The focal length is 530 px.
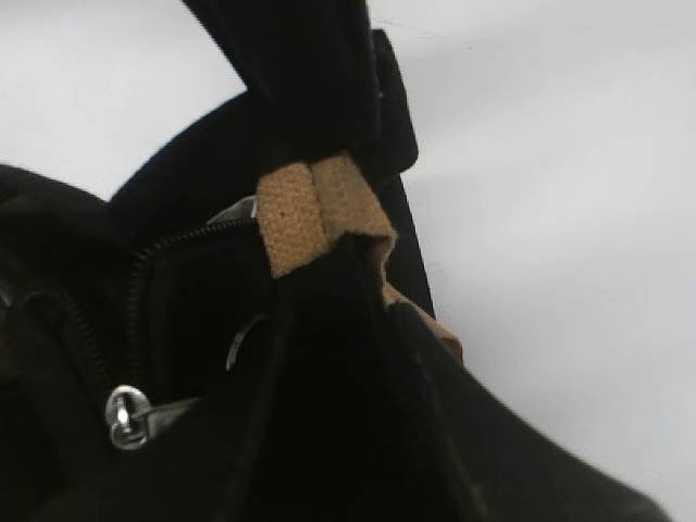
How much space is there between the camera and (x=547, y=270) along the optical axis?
339 millimetres

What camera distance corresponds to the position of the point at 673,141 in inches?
14.11

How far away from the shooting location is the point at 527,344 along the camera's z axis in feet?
1.080

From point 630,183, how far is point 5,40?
43.1 cm

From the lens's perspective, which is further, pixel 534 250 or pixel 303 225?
pixel 534 250

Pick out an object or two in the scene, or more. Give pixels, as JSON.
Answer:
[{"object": "zipper", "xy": [131, 284]}]

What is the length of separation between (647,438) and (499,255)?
0.137 m

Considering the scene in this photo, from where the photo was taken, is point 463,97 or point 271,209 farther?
point 463,97

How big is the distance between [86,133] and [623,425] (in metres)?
0.382

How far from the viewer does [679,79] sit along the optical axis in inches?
14.61

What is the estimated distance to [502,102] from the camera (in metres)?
0.365

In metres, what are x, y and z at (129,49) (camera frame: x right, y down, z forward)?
(-0.151, -0.131, 0.368)

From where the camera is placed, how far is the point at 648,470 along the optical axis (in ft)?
1.034

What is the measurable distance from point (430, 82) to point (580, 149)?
0.110 m

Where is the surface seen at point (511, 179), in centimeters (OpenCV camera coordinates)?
(10.6, -4.0, 35.2)

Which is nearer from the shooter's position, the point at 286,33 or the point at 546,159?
the point at 286,33

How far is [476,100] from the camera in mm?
365

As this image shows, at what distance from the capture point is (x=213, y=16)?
4.00 inches
